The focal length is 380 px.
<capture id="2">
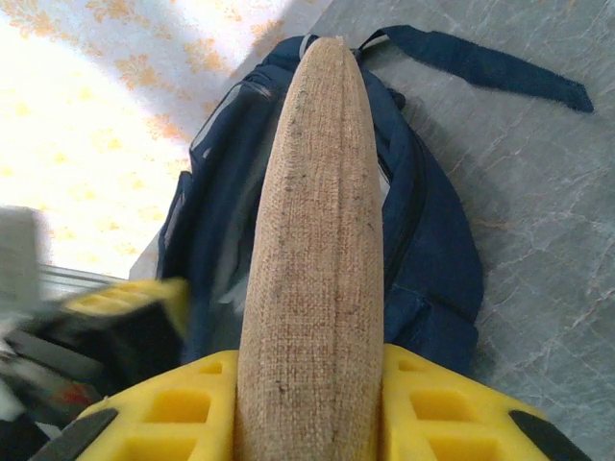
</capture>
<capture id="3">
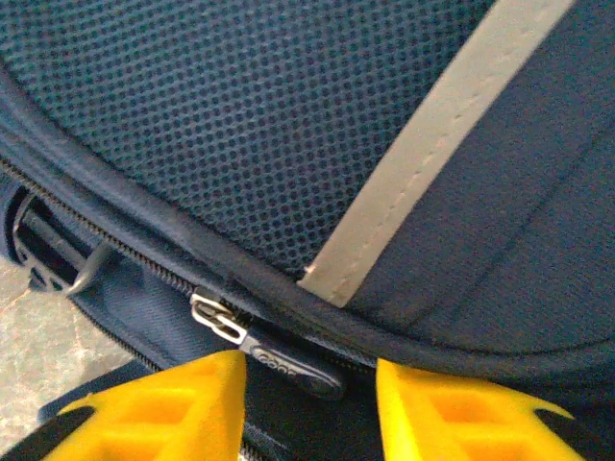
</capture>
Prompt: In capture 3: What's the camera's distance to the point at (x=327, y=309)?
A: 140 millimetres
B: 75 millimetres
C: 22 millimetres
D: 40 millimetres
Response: B

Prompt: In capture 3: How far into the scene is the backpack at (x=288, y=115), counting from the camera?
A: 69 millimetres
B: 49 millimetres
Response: A

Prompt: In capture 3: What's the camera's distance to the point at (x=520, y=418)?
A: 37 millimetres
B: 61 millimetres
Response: B

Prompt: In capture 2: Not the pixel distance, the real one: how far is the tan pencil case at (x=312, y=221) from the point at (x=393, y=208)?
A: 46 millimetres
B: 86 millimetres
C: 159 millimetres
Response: C

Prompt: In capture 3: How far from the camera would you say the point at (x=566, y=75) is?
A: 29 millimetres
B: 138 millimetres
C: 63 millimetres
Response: C

